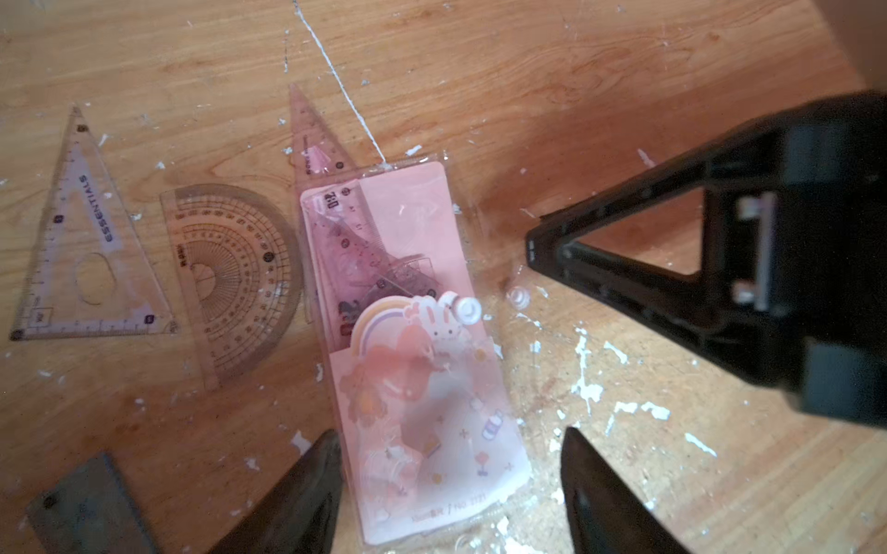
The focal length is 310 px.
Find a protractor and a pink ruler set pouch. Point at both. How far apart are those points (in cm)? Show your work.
Protractor: pixel (232, 237), depth ≈ 16.2 cm
Pink ruler set pouch: pixel (435, 453), depth ≈ 14.2 cm
Offset across the image ≈ 14.3 cm
Depth offset = 16.2 - 14.2 = 2.0 cm
Straight-line distance = √(offset across the image² + depth offset²) = √(14.3² + 2.0²) = 14.4 cm
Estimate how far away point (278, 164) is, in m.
0.175
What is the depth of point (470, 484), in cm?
13.8
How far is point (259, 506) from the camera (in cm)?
6.6
